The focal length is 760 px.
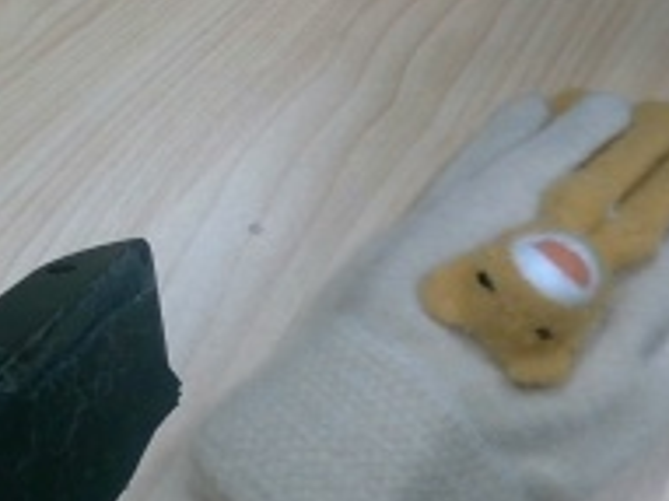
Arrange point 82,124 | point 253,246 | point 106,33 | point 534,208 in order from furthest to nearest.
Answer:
point 106,33, point 82,124, point 253,246, point 534,208

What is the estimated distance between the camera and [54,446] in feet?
0.23

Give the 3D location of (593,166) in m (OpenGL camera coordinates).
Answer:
(0.078, 0.026, -0.221)

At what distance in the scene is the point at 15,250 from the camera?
0.23m

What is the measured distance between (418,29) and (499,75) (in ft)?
0.12

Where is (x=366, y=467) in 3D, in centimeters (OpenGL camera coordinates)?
(0.7, -4.6, -16.1)

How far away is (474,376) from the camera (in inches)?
6.71

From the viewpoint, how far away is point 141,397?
8.4 centimetres

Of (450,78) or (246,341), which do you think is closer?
(246,341)

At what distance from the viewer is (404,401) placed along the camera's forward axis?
167 mm

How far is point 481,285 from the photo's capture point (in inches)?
6.86

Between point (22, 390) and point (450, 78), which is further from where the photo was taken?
point (450, 78)

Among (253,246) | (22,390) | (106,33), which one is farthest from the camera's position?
(106,33)

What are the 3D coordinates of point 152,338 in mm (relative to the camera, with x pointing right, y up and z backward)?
(-19, -10, -86)

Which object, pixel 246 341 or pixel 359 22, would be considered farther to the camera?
pixel 359 22

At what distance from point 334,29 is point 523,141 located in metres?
0.09

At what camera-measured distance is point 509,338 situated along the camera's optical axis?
170mm

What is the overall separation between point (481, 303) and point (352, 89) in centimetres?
12.6

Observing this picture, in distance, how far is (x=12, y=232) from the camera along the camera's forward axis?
236mm

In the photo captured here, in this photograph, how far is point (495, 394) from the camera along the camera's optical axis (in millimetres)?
169

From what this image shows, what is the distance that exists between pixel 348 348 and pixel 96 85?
143 millimetres

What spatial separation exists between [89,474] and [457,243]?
13.1 cm

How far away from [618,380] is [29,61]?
21.4cm
